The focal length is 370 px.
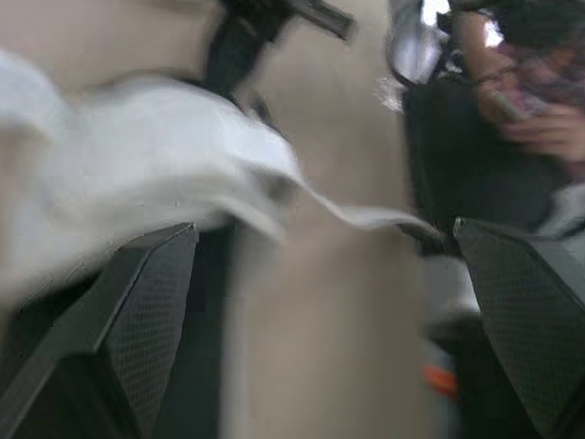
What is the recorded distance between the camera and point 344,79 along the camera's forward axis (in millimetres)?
369

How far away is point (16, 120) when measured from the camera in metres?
0.222

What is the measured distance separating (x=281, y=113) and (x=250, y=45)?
0.074 metres

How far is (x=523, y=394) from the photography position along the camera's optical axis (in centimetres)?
7.0

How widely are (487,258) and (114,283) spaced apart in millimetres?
79

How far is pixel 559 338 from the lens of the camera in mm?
62

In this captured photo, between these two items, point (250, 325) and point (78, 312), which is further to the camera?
point (250, 325)

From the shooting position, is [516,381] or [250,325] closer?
[516,381]

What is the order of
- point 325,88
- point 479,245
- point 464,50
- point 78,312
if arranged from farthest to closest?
point 464,50
point 325,88
point 479,245
point 78,312

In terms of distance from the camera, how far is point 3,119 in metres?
0.220

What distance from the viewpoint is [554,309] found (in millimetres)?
63

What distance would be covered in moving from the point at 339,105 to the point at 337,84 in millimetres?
32

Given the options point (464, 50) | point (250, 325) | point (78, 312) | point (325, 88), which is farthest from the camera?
point (464, 50)

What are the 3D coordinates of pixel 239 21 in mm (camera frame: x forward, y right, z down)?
(237, -34, -126)

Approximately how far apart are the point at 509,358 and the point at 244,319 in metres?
0.139

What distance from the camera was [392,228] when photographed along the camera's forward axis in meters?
0.265

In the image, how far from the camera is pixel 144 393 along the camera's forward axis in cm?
6.6

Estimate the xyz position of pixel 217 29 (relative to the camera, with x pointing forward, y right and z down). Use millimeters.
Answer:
(238, -48, -121)

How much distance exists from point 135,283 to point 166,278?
1.4 centimetres

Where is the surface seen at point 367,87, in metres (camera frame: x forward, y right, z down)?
(0.372, 0.075, -0.132)

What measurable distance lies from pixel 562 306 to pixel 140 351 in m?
0.073

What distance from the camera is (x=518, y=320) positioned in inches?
2.84
